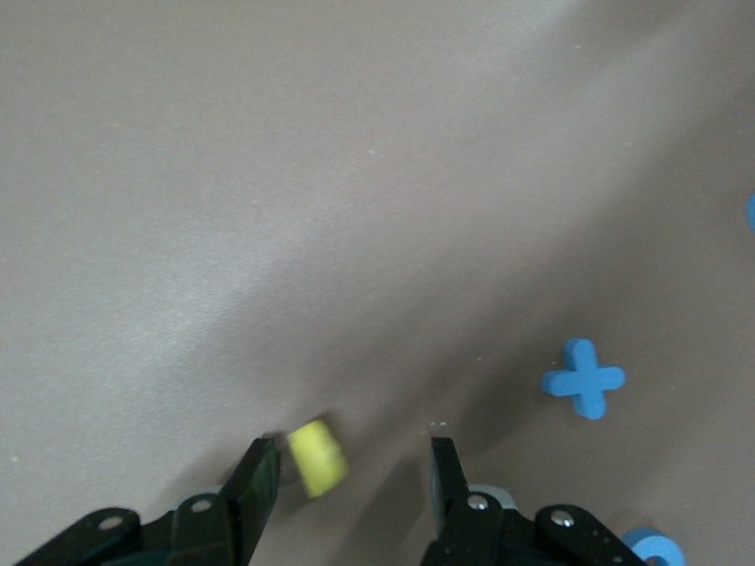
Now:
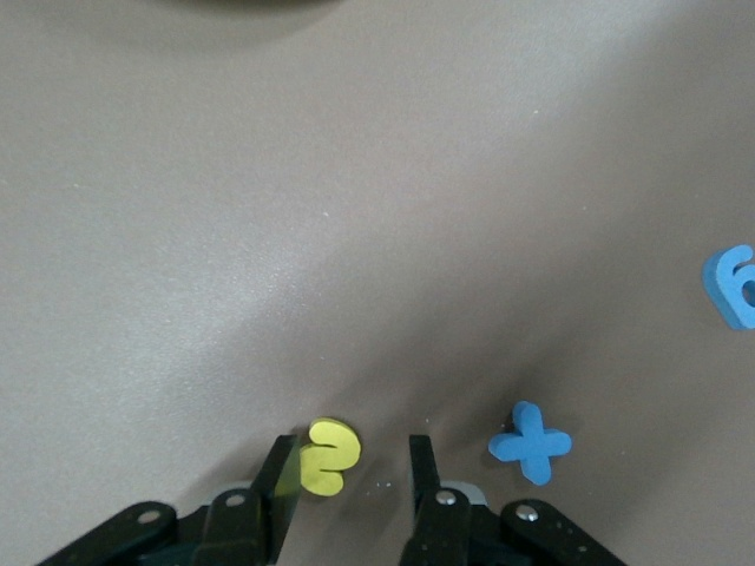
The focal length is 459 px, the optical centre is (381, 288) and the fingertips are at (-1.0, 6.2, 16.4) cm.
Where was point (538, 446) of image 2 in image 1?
[592, 380]
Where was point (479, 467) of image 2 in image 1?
[532, 405]
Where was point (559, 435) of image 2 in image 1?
[613, 369]
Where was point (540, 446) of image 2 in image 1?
[594, 380]
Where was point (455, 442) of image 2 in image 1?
[500, 390]
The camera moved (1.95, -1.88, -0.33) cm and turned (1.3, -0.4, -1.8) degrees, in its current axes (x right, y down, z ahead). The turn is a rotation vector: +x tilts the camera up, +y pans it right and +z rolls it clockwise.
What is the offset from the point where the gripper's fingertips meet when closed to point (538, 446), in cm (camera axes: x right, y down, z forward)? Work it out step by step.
Match in image 1: (592, 380)
Lens distortion: small
Without the rotation = (592, 380) rotated by (-1.3, 0.4, 1.8) degrees = (594, 398)
Shift in x = 594 - 538 = 56 px
Pixels from centre = 594 - 381 = 213 px
Depth = (focal length * move right - pixels from centre * move ahead) / shift = (459 * 1.95 - 213 * (-0.33)) / 56 = (895.05 - (-70.29)) / 56 = 965.34 / 56 = 17.2 cm
Right of the camera = (x - centre x) * depth / focal length = (538 - 381) * 17.2 / 459 = 5.9 cm
Down from the camera = (y - centre y) * depth / focal length = (446 - 288) * 17.2 / 459 = 5.9 cm
Offset = (right, down, depth) - fingertips = (5.9, 5.9, 17.2) - (-1.0, 6.2, 16.4) = (6.9, -0.3, 0.8) cm
Between the fingers? no
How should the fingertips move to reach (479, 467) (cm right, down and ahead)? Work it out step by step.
Match in image 1: (532, 405)
Lens distortion: small
Without the rotation = (532, 405) rotated by (-1.3, 0.4, 1.8) degrees = (533, 421)
Shift in x = 533 - 479 = 54 px
Pixels from centre = 533 - 381 = 152 px
Depth = (focal length * move right - pixels from centre * move ahead) / shift = (459 * 1.95 - 152 * (-0.33)) / 54 = (895.05 - (-50.16)) / 54 = 945.21 / 54 = 17.5 cm
Right of the camera = (x - centre x) * depth / focal length = (479 - 381) * 17.5 / 459 = 3.7 cm
Down from the camera = (y - centre y) * depth / focal length = (467 - 288) * 17.5 / 459 = 6.8 cm
Offset = (right, down, depth) - fingertips = (3.7, 6.8, 17.5) - (-1.0, 6.2, 16.4) = (4.7, 0.6, 1.1) cm
Between the fingers? maybe
